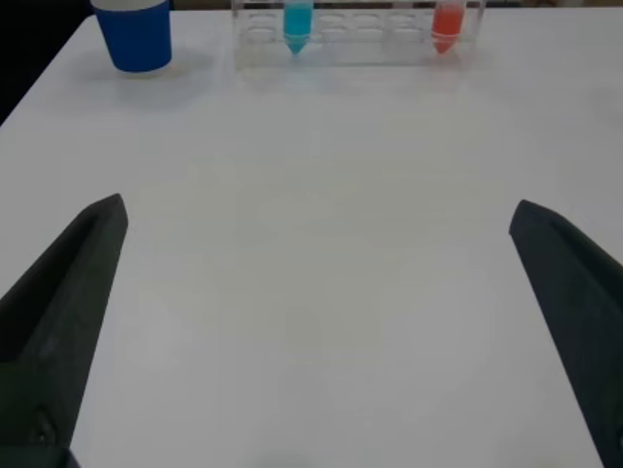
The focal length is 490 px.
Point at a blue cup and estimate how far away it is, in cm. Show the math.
Position in the image: (127, 23)
Edges: (98, 18), (168, 15)
Span in pixels = sqrt((168 - 98)^2 + (18 - 15)^2) = 70 px
Actual span: about 6.3 cm
Depth = focal length * actual span / span in pixels = 490 * 6.3 / 70 = 44.1 cm
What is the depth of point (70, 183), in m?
0.37
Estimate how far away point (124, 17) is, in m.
0.44
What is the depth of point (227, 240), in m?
0.32
